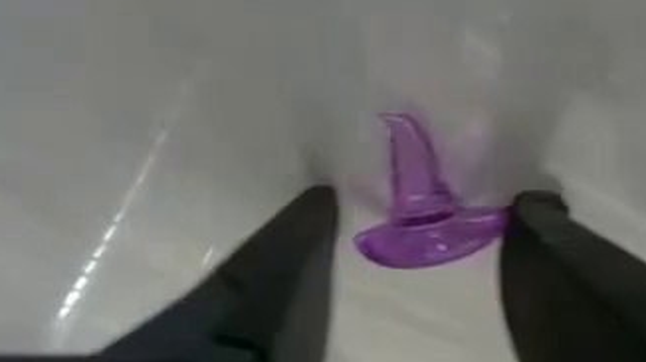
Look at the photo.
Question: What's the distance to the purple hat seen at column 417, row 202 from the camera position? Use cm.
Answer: 10.1 cm

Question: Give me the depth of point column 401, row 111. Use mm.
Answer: 91 mm

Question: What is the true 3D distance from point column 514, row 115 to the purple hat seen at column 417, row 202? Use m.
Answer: 0.021 m

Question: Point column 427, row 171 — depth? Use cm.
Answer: 9.8 cm

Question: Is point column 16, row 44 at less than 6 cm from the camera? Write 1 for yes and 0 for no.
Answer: 0

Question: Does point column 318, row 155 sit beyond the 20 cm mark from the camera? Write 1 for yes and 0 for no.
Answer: 0

